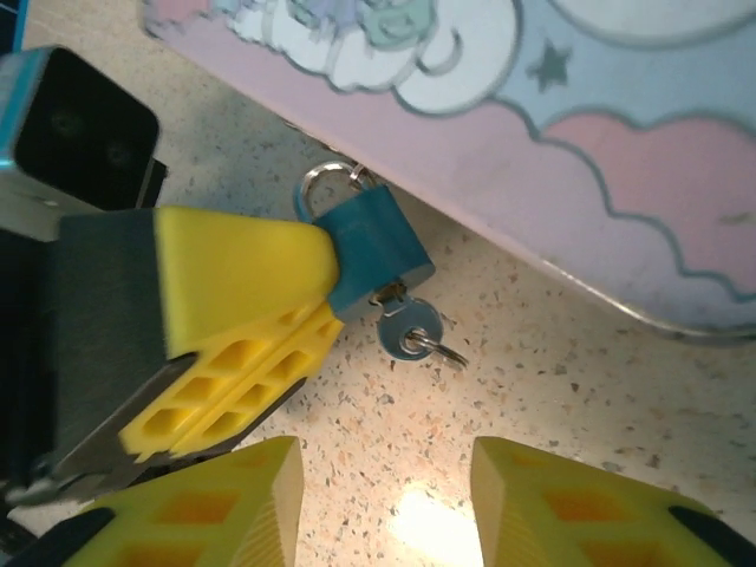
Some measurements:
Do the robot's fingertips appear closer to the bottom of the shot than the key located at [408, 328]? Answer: Yes.
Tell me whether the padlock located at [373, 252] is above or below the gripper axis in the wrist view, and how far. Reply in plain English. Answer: Moving 3.4 centimetres up aligns it.
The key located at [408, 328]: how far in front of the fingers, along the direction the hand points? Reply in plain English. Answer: Approximately 2.1 centimetres.
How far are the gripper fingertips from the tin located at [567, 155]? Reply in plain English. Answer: The gap is 6.6 centimetres.
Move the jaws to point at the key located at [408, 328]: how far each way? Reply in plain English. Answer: 0.5 centimetres to the right and 1.8 centimetres up, roughly.
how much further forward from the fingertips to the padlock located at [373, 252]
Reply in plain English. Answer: 2.6 centimetres along the approach axis.
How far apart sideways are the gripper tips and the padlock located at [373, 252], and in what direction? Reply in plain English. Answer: For the padlock located at [373, 252]: 0.3 centimetres to the left.
